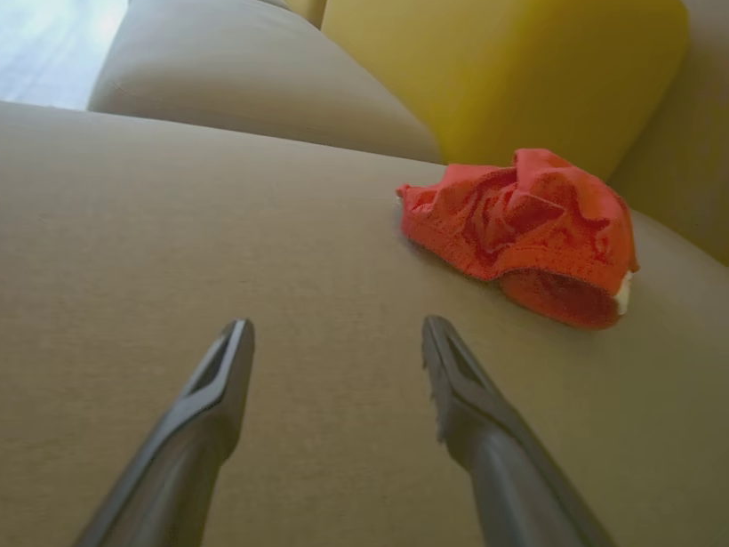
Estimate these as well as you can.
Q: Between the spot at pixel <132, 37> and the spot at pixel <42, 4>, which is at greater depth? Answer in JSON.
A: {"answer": "spot at pixel <42, 4>"}
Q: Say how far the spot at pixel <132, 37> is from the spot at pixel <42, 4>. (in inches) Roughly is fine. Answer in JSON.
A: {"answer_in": 70}
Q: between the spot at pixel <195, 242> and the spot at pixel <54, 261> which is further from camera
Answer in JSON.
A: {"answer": "spot at pixel <195, 242>"}
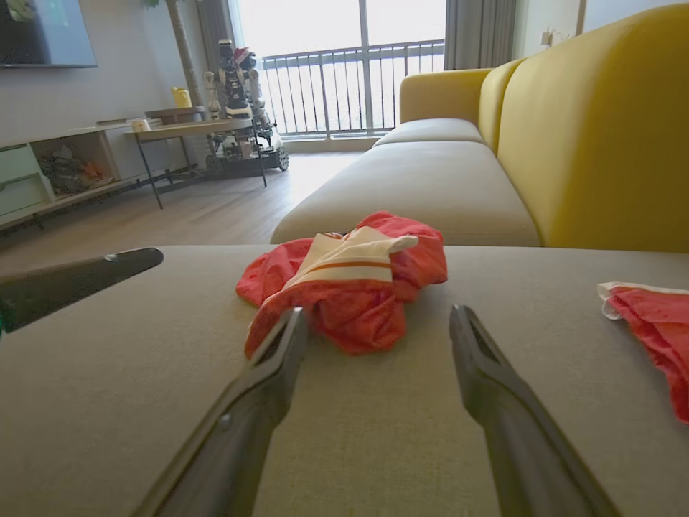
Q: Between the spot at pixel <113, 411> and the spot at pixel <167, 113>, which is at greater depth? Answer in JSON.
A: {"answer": "spot at pixel <167, 113>"}
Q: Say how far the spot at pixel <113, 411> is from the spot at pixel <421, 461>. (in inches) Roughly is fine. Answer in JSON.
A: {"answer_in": 9}
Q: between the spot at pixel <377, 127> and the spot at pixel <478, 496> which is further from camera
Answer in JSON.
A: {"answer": "spot at pixel <377, 127>"}
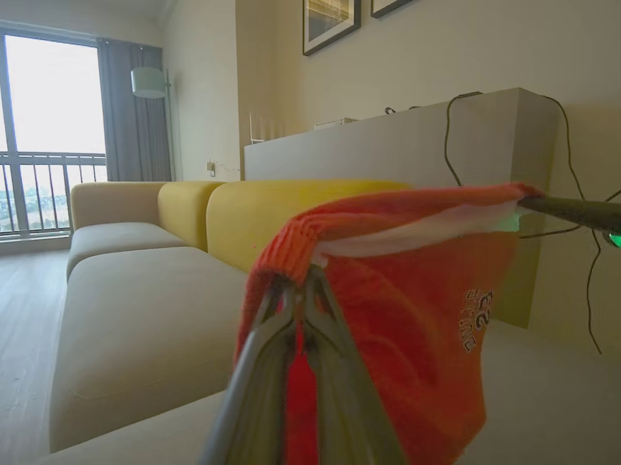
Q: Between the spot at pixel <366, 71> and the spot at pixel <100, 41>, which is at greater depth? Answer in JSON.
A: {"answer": "spot at pixel <100, 41>"}
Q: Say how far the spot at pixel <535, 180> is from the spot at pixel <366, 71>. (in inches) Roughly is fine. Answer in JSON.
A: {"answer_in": 33}
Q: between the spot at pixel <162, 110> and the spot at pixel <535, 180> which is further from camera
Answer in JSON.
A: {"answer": "spot at pixel <162, 110>"}
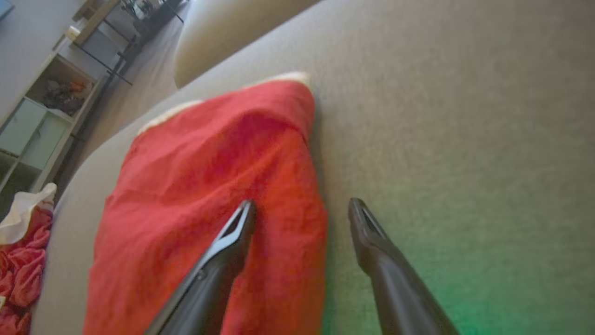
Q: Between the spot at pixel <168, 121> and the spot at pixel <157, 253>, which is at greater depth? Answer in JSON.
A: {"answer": "spot at pixel <168, 121>"}
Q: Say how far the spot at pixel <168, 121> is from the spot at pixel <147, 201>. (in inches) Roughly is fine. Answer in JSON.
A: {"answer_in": 3}
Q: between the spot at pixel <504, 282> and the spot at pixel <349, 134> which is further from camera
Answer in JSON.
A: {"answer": "spot at pixel <349, 134>"}
